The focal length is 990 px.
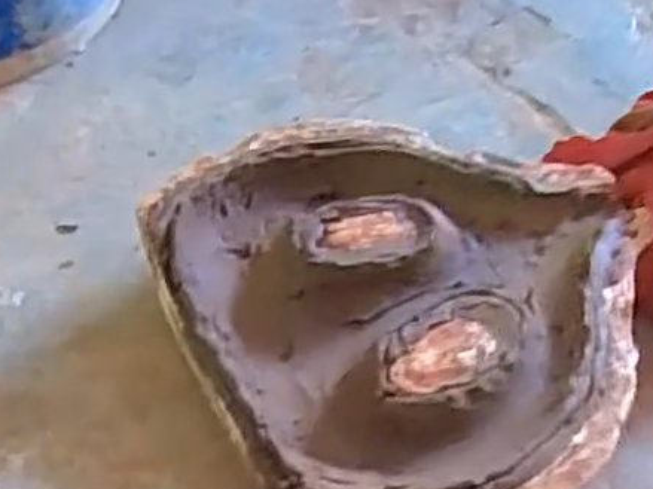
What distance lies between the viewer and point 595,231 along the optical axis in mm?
570

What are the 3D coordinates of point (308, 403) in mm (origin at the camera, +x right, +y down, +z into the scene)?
(-10, 83, 517)

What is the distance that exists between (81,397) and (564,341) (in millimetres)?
266

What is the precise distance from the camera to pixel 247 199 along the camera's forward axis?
1.912 feet

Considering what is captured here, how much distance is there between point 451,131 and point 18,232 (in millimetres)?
300

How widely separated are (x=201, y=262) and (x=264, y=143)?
8.7 cm

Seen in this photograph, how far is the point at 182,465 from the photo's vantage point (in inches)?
20.90

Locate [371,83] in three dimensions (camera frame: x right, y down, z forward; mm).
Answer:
(32, -118, 726)

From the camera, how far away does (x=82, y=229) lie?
25.12 inches

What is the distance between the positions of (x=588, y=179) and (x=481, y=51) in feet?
0.587

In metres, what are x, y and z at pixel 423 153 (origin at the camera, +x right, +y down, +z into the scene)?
(0.058, -0.055, 0.601)

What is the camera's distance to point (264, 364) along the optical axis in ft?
1.732

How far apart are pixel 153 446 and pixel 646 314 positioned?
29.0 centimetres

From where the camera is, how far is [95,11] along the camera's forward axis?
2.462ft

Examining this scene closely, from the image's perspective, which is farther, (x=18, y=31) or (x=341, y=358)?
(x=18, y=31)

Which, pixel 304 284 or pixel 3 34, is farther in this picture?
pixel 3 34

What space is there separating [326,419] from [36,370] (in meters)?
0.181

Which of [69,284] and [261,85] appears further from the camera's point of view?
[261,85]

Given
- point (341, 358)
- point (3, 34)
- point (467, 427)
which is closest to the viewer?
point (467, 427)

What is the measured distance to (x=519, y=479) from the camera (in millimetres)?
460

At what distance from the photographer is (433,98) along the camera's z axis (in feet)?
2.332

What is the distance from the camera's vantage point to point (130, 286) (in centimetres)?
59.6

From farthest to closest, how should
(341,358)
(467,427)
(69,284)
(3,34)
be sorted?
(3,34)
(69,284)
(341,358)
(467,427)
